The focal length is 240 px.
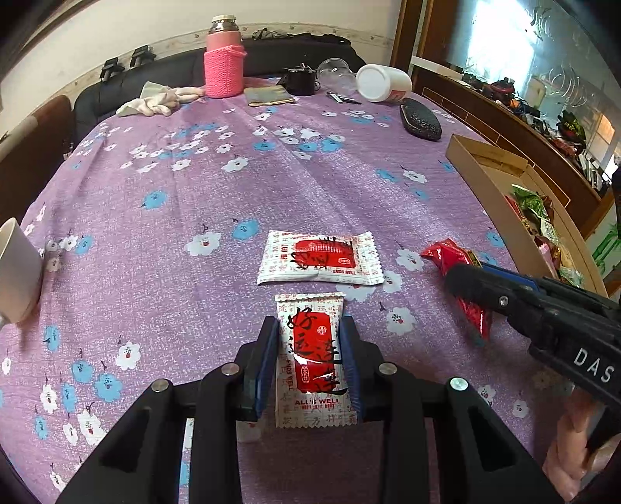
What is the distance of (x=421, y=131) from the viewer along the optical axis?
0.29 m

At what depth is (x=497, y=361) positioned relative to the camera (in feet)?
0.39

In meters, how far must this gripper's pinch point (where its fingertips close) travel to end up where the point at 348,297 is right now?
0.03

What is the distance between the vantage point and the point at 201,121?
0.958ft

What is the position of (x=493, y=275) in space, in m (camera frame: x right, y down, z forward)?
(0.092, 0.007, 0.093)

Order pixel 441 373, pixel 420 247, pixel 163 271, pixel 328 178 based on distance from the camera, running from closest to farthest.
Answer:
pixel 441 373 < pixel 163 271 < pixel 420 247 < pixel 328 178

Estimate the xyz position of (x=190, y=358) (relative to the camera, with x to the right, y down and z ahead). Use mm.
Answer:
(-65, 54, 112)

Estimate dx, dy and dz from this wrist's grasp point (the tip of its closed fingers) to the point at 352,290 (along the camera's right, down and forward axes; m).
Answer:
(0.027, -0.016, 0.015)

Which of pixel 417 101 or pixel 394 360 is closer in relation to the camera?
pixel 394 360

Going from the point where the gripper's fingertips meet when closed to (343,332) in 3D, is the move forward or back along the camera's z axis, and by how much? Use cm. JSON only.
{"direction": "back", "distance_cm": 2.3}

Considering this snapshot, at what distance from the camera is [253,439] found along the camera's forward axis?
0.299 ft

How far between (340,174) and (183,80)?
130.4 centimetres

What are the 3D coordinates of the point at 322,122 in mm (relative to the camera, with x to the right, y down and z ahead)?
(19, -191, 290)

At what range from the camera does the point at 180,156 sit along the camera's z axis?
22.5cm

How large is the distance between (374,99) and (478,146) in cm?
23.1

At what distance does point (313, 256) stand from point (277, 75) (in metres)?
1.39

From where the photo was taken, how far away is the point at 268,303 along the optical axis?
0.448 feet

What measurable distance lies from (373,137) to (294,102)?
18.0 cm

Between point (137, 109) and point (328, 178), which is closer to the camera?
point (328, 178)

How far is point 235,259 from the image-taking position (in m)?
0.15

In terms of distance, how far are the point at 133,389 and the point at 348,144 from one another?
0.995 feet

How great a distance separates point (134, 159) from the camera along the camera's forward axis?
8.93 inches

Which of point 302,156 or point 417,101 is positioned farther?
point 417,101

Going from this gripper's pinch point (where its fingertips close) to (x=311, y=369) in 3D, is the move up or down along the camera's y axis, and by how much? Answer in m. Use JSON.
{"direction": "down", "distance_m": 0.019}

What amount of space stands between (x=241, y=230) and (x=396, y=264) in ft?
0.37

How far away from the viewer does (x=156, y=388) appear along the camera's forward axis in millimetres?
63

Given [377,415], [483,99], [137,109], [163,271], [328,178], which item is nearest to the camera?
[377,415]
